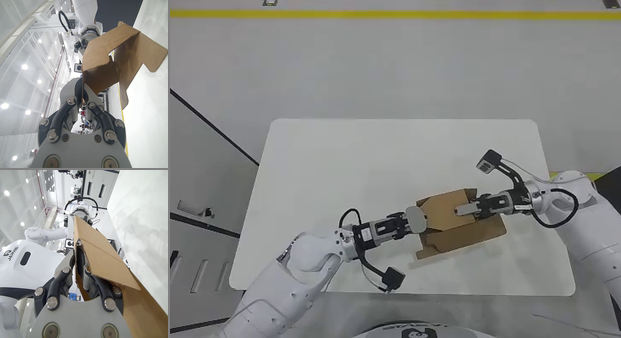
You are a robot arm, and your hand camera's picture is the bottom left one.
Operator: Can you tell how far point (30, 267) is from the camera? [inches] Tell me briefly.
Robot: Point (30, 267) lies at roughly 12.7 in from the camera.
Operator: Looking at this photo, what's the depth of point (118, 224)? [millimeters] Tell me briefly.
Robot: The distance from the camera to point (118, 224) is 439 mm.
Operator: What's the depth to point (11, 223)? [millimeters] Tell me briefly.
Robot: The depth of point (11, 223) is 3122 mm.
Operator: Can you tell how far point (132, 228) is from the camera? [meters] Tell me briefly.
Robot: Measured from the camera, point (132, 228) is 0.329 m away.
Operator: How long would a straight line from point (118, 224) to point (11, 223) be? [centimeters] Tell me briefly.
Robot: Point (11, 223) lies at a distance from point (118, 224) of about 446.2 cm.
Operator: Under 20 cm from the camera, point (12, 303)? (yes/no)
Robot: no
